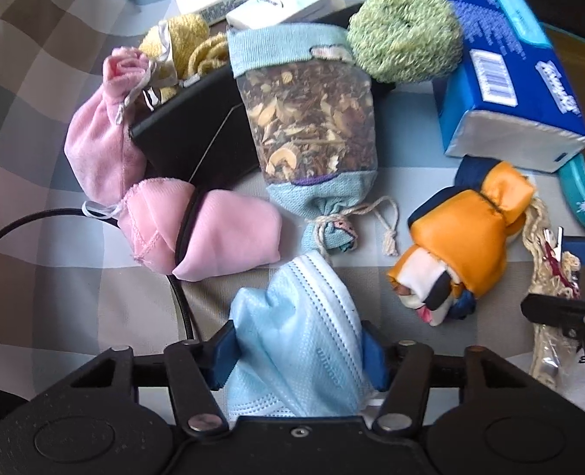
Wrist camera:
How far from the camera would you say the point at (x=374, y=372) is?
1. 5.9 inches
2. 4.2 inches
2. 4.2 inches
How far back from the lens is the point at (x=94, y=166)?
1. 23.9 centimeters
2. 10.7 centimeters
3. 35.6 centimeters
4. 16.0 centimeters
4. 16.0 centimeters
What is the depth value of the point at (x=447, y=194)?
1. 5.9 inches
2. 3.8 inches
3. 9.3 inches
1. 5.9 inches
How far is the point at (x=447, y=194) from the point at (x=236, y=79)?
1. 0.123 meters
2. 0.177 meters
1. 0.123 meters
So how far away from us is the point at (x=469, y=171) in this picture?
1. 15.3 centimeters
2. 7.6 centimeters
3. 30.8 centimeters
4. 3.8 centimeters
1. 15.3 centimeters
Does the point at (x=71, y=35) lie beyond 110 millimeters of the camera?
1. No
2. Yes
2. Yes
